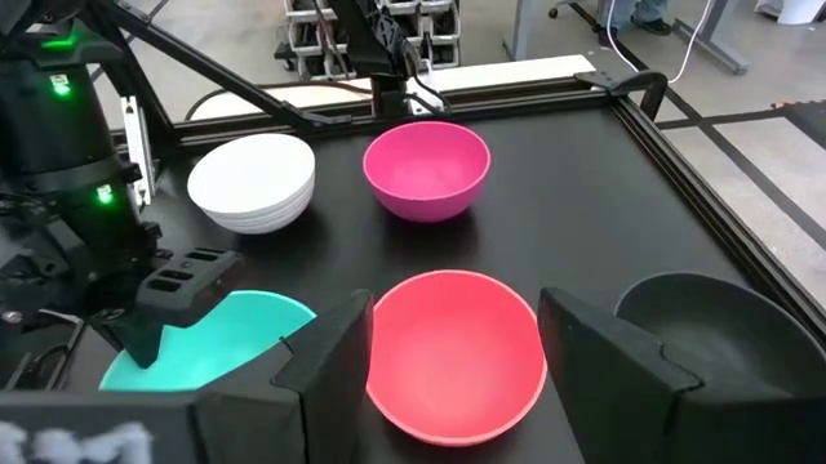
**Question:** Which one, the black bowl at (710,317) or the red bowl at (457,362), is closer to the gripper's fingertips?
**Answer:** The red bowl.

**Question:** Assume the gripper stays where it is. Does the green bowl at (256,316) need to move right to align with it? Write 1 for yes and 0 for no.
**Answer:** 1

